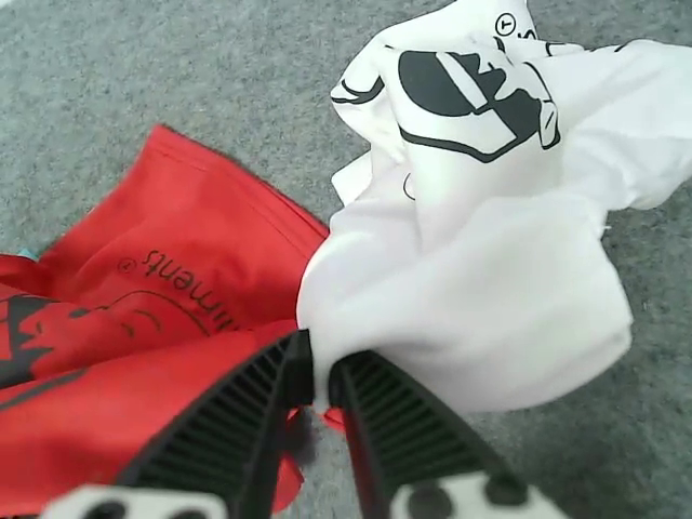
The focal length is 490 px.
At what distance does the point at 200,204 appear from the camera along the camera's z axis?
29.0cm

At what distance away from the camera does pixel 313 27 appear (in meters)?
0.292

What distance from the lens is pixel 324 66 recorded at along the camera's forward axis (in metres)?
0.290

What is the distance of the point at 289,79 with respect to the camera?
0.294 m

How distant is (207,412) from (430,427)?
0.044m

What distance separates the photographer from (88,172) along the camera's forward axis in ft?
1.021

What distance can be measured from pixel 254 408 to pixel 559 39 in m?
0.260

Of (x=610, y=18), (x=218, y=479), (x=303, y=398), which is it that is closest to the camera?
(x=218, y=479)

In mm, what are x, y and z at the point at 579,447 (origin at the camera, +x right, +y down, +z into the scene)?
(128, 101, 262)

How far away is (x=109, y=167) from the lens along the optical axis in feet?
1.014

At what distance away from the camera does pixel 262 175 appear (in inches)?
11.58

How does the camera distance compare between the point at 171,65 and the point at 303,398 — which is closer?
the point at 303,398

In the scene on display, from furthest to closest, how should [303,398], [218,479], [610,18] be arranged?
[610,18]
[303,398]
[218,479]

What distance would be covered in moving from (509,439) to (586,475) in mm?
42

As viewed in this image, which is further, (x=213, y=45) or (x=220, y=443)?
(x=213, y=45)

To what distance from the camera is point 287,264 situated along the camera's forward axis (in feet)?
0.923

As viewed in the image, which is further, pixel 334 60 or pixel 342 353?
pixel 334 60

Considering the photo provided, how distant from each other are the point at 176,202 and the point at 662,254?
0.269 metres

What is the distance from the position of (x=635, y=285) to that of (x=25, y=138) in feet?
1.228

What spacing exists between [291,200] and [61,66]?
0.583 ft

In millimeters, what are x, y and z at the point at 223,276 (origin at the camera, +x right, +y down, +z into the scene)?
(-65, 11, 283)

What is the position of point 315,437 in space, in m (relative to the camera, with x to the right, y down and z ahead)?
(-0.012, 0.103, 0.281)

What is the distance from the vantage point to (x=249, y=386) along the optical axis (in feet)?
0.356
